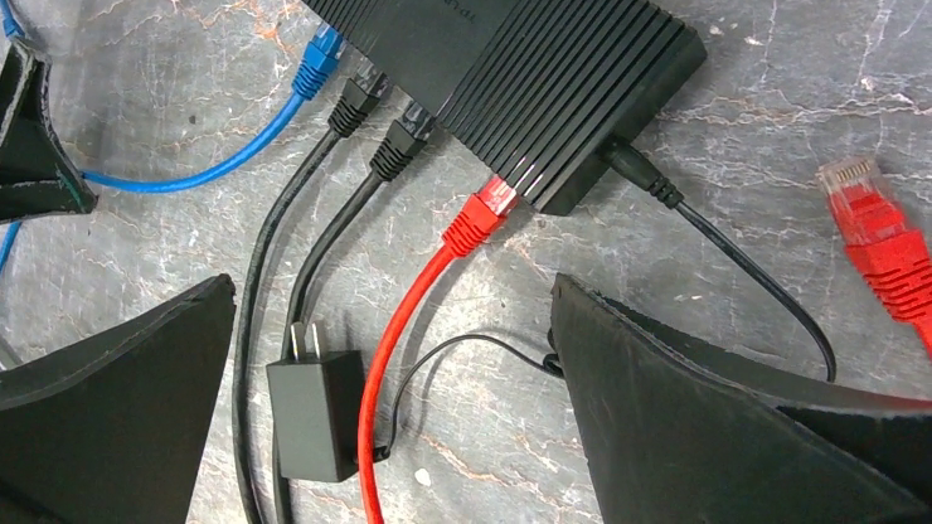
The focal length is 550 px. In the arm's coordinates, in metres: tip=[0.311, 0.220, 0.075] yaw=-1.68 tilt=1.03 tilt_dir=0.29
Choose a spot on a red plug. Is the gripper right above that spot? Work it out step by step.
Red plug: pixel (886, 243)
Going straight down, the gripper lands at: (488, 272)
Offset right in the picture ≈ 0.112 m
Offset up in the picture ≈ 0.011 m
Picture right, in the arm's axes = (cos(yaw), sin(yaw)) = (cos(-1.68), sin(-1.68)) = (-0.109, -0.994)
Picture up, in the arm's axes = (-sin(yaw), cos(yaw)) = (0.994, -0.109)
Move = offset right × picture right + offset up × picture up = 0.112 × (-0.109, -0.994) + 0.011 × (0.994, -0.109) = (-0.001, -0.113) m
Goal = tip + move = (0.311, 0.220) + (-0.001, -0.113) = (0.310, 0.107) m
Length of the move = √((-0.001)² + (-0.113)²) = 0.113 m
Lined up (within 0.02 m)? 0.113 ≥ 0.02, so no
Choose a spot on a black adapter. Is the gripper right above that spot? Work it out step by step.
Black adapter: pixel (314, 379)
Going straight down, the gripper lands at: (488, 272)
Offset right in the picture ≈ -0.066 m
Offset up in the picture ≈ -0.043 m
Picture right, in the arm's axes = (cos(yaw), sin(yaw)) = (cos(-1.68), sin(-1.68)) = (-0.109, -0.994)
Picture up, in the arm's axes = (-sin(yaw), cos(yaw)) = (0.994, -0.109)
Move = offset right × picture right + offset up × picture up = -0.066 × (-0.109, -0.994) + (-0.043) × (0.994, -0.109) = (-0.036, 0.070) m
Goal = tip + move = (0.311, 0.220) + (-0.036, 0.070) = (0.275, 0.290) m
Length of the move = √((-0.036)² + 0.070²) = 0.079 m
Lined up (within 0.02 m)? 0.079 ≥ 0.02, so no
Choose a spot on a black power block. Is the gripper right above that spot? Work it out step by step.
Black power block: pixel (533, 52)
Going straight down, the gripper lands at: (488, 272)
Offset right in the picture ≈ 0.028 m
Offset up in the picture ≈ 0.071 m
Picture right, in the arm's axes = (cos(yaw), sin(yaw)) = (cos(-1.68), sin(-1.68)) = (-0.109, -0.994)
Picture up, in the arm's axes = (-sin(yaw), cos(yaw)) = (0.994, -0.109)
Move = offset right × picture right + offset up × picture up = 0.028 × (-0.109, -0.994) + 0.071 × (0.994, -0.109) = (0.068, -0.036) m
Goal = tip + move = (0.311, 0.220) + (0.068, -0.036) = (0.379, 0.184) m
Length of the move = √(0.068² + (-0.036)²) = 0.077 m
Lined up (within 0.02 m)? 0.077 ≥ 0.02, so no
